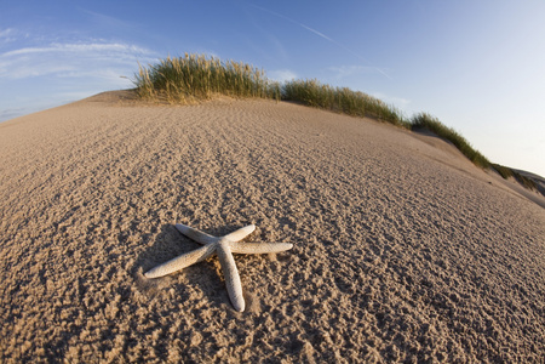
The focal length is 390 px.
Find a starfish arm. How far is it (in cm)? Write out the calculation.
Position in the image: (182, 261)
Endpoints: (145, 277), (216, 246)
Size in pixels = sqrt((216 - 145)**2 + (277 - 246)**2) = 77 px
True size ~ 6.7 cm
Depth = focal length * true size / size in pixels = 390 * 6.7 / 77 = 33.9 cm
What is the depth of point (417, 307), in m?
0.338
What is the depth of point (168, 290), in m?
0.330
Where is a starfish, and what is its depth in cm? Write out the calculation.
Position in the image: (223, 256)
Endpoints: (144, 274), (292, 246)
Size in pixels = sqrt((292 - 144)**2 + (274 - 246)**2) = 151 px
True size ~ 13.6 cm
Depth = focal length * true size / size in pixels = 390 * 13.6 / 151 = 35.1 cm
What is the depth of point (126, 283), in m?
0.336
